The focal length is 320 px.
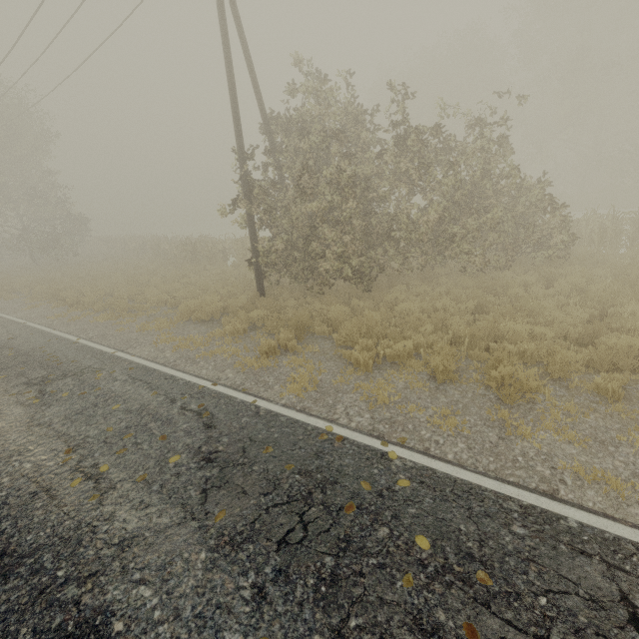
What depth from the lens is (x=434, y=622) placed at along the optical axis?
263 centimetres

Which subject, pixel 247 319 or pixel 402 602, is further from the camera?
pixel 247 319

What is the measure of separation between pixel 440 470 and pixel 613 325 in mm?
6337

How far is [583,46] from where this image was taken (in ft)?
75.3

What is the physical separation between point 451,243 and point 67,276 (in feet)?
78.9

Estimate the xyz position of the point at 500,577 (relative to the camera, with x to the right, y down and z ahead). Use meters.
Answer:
(1.64, 2.34, 2.89)

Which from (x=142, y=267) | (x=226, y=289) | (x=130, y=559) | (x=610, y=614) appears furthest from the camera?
(x=142, y=267)

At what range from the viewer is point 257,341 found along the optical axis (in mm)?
8828

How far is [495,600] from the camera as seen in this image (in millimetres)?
2736

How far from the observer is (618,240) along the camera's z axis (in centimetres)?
1341

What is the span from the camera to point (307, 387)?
20.5ft

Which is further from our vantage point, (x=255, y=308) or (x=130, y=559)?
(x=255, y=308)

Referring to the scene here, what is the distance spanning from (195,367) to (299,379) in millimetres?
2931

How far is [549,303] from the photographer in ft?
28.9

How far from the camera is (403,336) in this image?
7996 mm

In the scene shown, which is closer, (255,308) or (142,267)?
(255,308)

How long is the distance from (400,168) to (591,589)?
987 centimetres

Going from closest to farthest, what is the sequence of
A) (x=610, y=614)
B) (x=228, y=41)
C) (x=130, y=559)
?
(x=610, y=614)
(x=130, y=559)
(x=228, y=41)

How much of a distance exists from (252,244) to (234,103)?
4240 millimetres

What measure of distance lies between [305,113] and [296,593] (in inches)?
483

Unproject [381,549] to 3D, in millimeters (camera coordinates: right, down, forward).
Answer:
(628, 2317, 3217)

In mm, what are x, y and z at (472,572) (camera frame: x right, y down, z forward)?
(1417, 2339, 2953)
